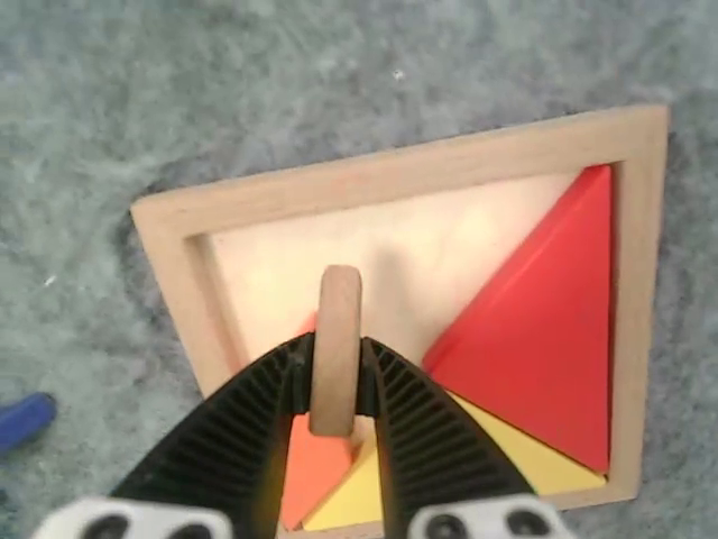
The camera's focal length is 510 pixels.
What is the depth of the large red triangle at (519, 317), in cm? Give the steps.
Physical size ≈ 4.0 cm
Endpoints: (458, 317), (611, 318)
Size in pixels = √((611 - 458)² + (318 - 317)²) = 153 px
Distance from the camera = focal length × physical size / size in pixels = 510 × 4.0 / 153 = 13.3 cm
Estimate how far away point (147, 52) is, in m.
0.112
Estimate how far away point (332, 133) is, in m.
0.121
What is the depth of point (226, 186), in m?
0.121
